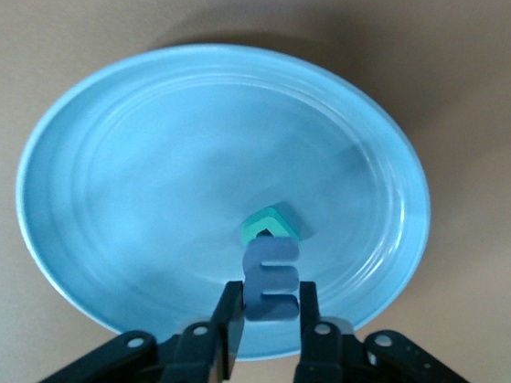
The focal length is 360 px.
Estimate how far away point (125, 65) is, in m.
0.13
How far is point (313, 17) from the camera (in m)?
0.15
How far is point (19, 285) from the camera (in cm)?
21.7
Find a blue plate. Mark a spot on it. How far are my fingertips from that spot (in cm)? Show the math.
Where the fingertips would meet: at (270, 301), depth ≈ 16.4 cm
Blue plate: at (146, 167), depth ≈ 17.5 cm
Ahead = object depth - fingertip depth = 17.5 - 16.4 = 1.1 cm
Right of the fingertips ≈ -6.2 cm
Down from the fingertips ≈ -6.2 cm
Straight-line distance = √(ahead² + right² + down²) = √(1.1² + (-6.2)² + (-6.2)²) = 8.8 cm
